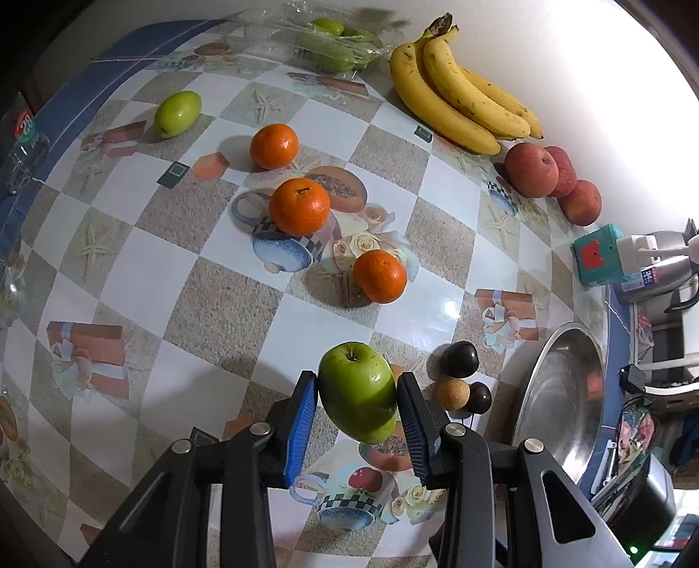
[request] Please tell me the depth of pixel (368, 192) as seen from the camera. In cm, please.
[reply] 20.2
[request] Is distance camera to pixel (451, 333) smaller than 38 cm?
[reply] yes
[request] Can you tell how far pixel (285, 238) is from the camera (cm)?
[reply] 17.8
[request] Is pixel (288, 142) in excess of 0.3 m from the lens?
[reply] no
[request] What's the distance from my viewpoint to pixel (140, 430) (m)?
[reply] 0.124
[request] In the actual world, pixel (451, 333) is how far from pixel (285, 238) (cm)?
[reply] 14.6
